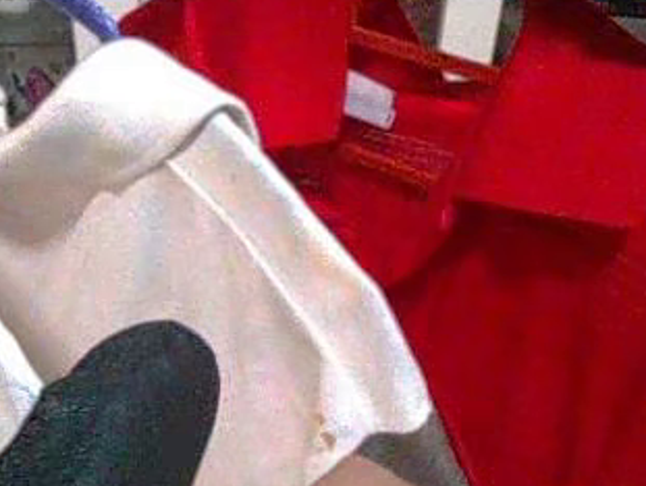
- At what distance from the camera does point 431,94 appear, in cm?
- 32.5 centimetres.
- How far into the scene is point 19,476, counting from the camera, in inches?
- 2.7 inches.
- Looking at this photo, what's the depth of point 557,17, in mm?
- Maybe 275 millimetres.
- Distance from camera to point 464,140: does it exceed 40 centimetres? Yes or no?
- No.
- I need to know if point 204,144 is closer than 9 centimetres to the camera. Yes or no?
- No.
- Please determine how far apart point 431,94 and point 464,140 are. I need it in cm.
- roughly 2.8 centimetres
